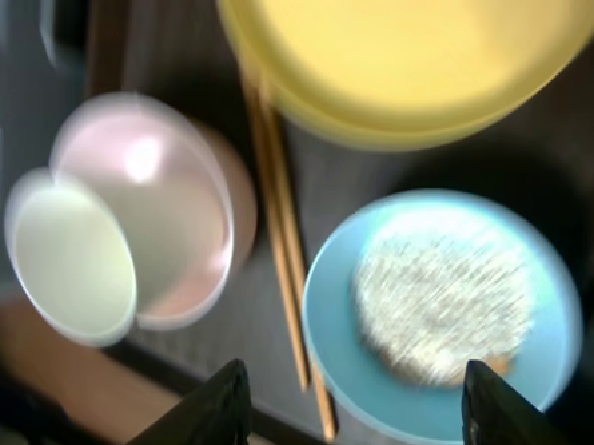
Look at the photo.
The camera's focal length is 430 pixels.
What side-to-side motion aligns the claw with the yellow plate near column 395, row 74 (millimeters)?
Around 21 mm right.
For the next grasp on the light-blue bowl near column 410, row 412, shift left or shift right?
Easy: right.
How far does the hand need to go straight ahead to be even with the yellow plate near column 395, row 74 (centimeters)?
Something like 15.8 cm.
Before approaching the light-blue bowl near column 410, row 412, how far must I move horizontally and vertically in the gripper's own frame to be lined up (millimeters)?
Shift 31 mm right and 112 mm down.
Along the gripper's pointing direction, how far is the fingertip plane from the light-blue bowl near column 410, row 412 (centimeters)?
10.3 cm in the pointing direction.
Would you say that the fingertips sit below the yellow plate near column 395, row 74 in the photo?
Yes.
